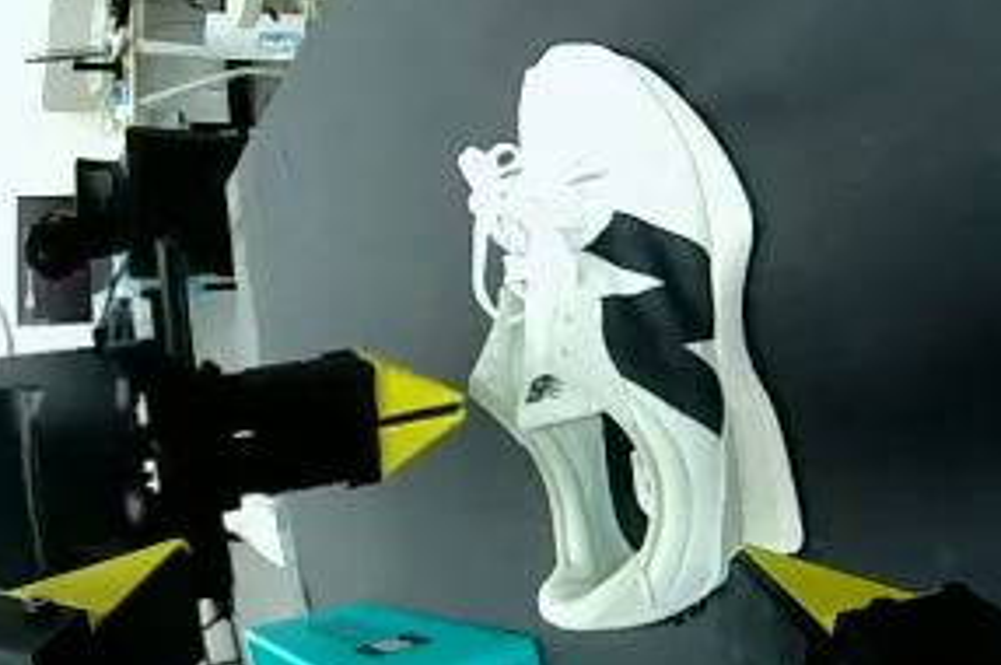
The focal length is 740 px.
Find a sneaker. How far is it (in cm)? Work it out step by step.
Location: (614, 211)
Edge pixels: (482, 355), (740, 311)
Size in the image = sqrt((740 - 482)^2 + (355 - 311)^2) = 262 px
Real size ≈ 12.0 cm
Depth = focal length * real size / size in the image = 740 * 12.0 / 262 = 33.9 cm
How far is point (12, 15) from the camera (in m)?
3.111
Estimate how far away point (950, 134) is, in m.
0.242
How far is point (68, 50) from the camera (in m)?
3.174
